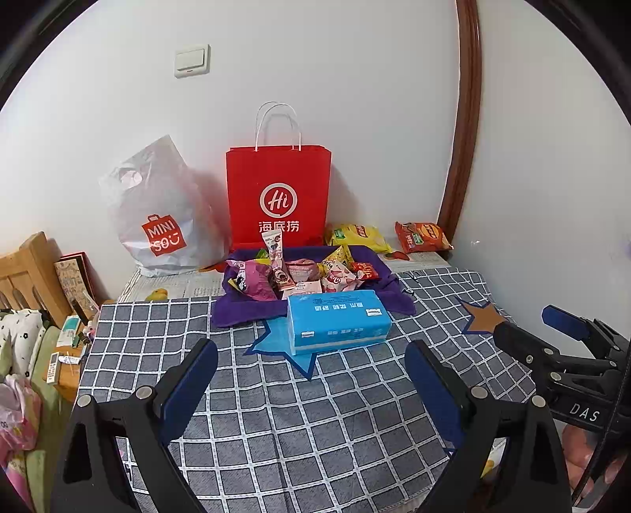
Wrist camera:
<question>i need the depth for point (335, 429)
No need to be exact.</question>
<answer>Somewhere near 26 centimeters.</answer>
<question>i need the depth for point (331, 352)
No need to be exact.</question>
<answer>Somewhere near 37 centimeters.</answer>
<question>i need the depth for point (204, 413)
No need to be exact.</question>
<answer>Somewhere near 26 centimeters.</answer>
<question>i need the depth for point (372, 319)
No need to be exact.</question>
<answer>Somewhere near 36 centimeters.</answer>
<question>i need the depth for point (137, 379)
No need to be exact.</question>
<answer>Somewhere near 28 centimeters.</answer>
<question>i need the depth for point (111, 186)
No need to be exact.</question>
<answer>Somewhere near 36 centimeters.</answer>
